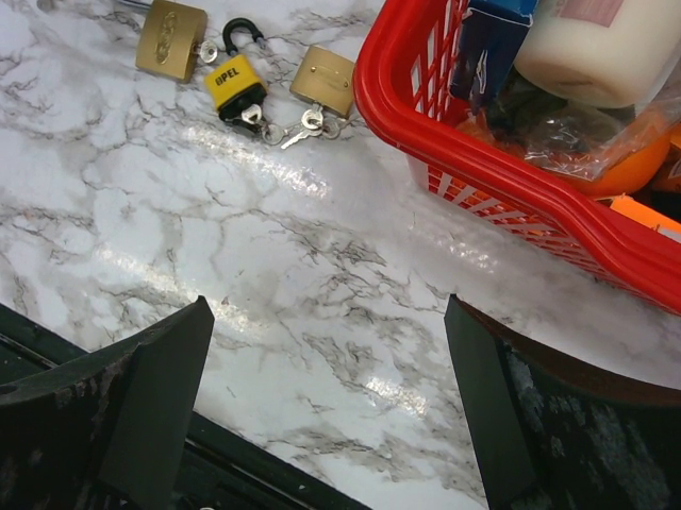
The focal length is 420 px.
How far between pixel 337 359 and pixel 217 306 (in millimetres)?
124

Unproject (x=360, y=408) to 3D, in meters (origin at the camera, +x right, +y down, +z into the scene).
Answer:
(0.015, 0.139, 0.383)

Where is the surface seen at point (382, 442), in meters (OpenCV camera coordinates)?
(0.036, 0.170, 0.382)

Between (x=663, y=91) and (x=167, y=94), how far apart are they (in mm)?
391

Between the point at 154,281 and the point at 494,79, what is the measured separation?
0.34 metres

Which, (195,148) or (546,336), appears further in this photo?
(195,148)

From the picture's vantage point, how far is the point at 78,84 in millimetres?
405

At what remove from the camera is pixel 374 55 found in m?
0.14

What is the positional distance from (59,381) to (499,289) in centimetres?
35.1

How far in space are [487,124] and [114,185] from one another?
0.34 m

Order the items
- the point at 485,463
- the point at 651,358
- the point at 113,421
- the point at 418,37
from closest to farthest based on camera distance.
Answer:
the point at 113,421 < the point at 485,463 < the point at 418,37 < the point at 651,358

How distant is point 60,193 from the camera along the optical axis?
1.336 feet

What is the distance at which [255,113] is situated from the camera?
14.72 inches

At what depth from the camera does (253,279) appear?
391mm

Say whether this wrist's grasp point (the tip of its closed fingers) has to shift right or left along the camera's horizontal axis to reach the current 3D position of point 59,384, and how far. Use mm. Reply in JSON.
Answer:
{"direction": "left", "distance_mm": 48}

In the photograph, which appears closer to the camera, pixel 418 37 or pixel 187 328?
pixel 187 328

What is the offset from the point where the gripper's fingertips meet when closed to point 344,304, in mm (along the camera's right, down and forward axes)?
(7, 24, 235)

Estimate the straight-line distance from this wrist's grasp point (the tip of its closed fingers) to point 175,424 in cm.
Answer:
5.9

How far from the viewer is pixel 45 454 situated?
0.07 m

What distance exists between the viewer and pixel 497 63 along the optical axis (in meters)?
0.23

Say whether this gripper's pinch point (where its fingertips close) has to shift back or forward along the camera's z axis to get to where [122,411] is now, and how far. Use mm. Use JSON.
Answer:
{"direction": "back", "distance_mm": 58}

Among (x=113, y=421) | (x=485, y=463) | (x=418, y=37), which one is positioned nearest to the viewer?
(x=113, y=421)

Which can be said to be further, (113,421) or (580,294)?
(580,294)

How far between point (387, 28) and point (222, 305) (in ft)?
1.02

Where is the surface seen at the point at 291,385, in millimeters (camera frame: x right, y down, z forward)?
(-49, 119, 389)

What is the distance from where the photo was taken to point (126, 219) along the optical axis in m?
0.40

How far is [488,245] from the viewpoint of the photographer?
0.37 metres
